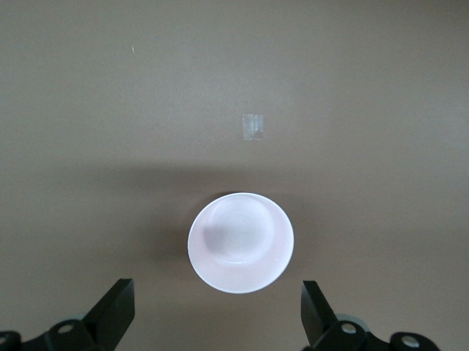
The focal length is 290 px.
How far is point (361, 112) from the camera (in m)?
0.356
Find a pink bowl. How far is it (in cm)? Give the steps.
Location: (241, 243)
Endpoints: (187, 243), (294, 243)
Size in pixels = 294 - 187 = 107 px
Physical size ≈ 12.3 cm
Depth = focal length × physical size / size in pixels = 290 × 12.3 / 107 = 33.3 cm
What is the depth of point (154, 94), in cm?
32.6
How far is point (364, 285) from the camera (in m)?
0.395
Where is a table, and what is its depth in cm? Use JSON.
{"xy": [381, 110], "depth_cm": 35.8}
